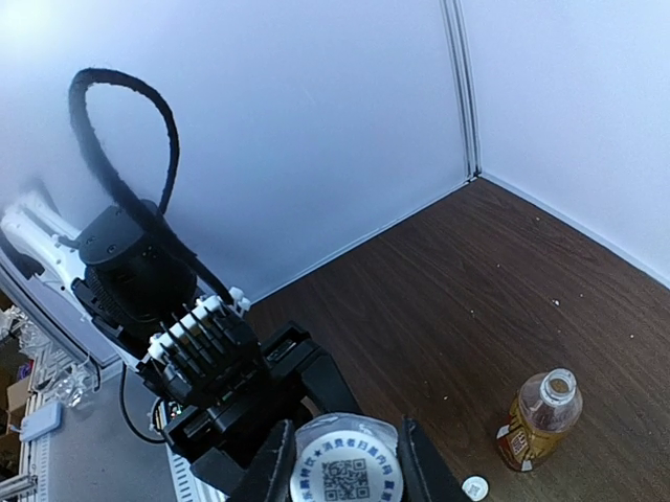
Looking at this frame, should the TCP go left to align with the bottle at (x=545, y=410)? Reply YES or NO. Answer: NO
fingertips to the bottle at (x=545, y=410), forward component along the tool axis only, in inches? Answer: The fingertips would draw even with the bottle at (x=545, y=410) after a forward move of 4.3 inches.
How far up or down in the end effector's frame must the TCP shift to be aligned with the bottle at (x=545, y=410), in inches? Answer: For the arm to point straight at the bottle at (x=545, y=410), its up/down shift in the end effector's frame is 5.4 inches down.
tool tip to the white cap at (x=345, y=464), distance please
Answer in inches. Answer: Distance from the fingertips to the white cap at (x=345, y=464): 0.5 inches.
